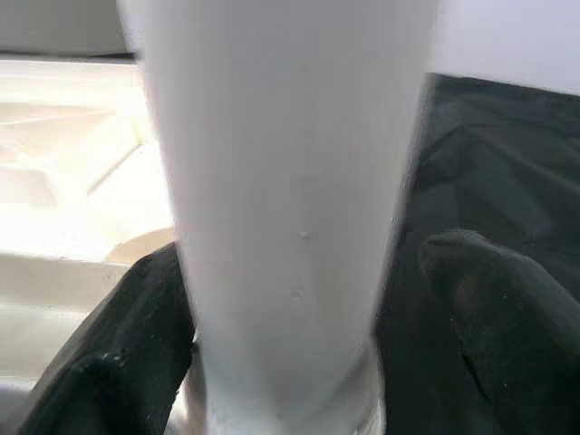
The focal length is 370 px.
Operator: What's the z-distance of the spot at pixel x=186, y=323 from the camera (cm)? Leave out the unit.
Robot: 7.2
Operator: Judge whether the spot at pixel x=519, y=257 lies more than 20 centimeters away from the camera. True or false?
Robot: False
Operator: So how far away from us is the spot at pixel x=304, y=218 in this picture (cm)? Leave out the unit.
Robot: 5.2
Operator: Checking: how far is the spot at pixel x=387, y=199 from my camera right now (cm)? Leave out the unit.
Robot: 6.0
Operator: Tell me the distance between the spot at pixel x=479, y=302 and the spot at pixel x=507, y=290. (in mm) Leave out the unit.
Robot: 7
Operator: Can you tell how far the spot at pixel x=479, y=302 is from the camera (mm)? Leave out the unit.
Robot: 74
